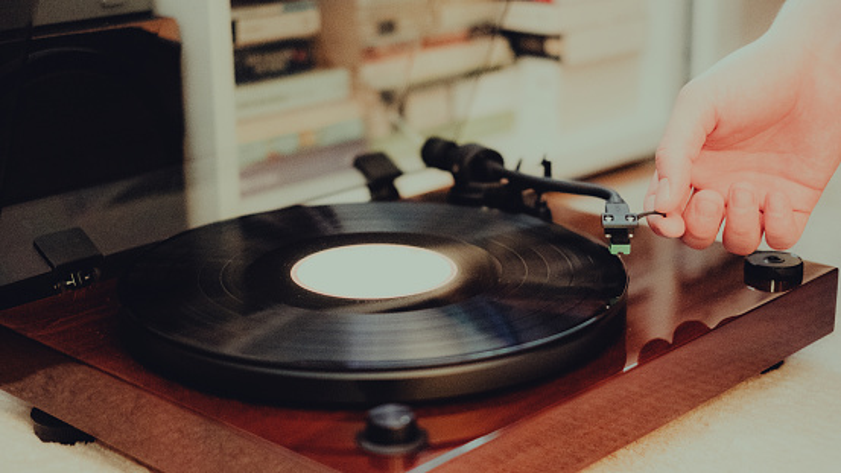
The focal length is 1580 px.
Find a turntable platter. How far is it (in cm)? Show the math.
Position in the image: (371, 330)
Edges: (125, 307), (622, 294)
Size in pixels = sqrt((622 - 125)**2 + (307 - 294)**2) = 497 px
Actual size ~ 29.5 cm
Distance = focal length * actual size / size in pixels = 1580 * 29.5 / 497 = 93.8 cm
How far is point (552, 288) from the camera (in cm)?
95.6
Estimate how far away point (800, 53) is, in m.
1.106
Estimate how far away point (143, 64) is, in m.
1.147
